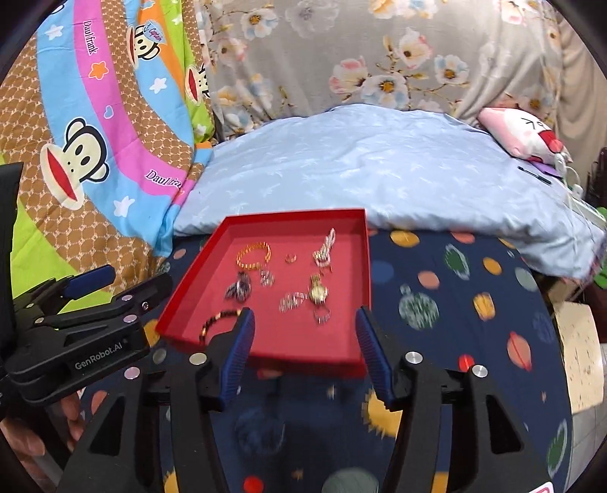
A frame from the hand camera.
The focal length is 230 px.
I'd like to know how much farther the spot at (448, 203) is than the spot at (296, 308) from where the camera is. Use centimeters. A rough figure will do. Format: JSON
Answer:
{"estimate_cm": 7}
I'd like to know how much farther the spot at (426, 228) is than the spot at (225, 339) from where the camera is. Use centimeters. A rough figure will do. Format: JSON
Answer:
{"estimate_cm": 26}
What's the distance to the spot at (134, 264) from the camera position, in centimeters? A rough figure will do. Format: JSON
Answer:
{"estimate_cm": 37}
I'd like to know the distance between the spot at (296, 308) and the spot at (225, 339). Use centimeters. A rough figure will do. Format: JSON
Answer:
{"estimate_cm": 20}
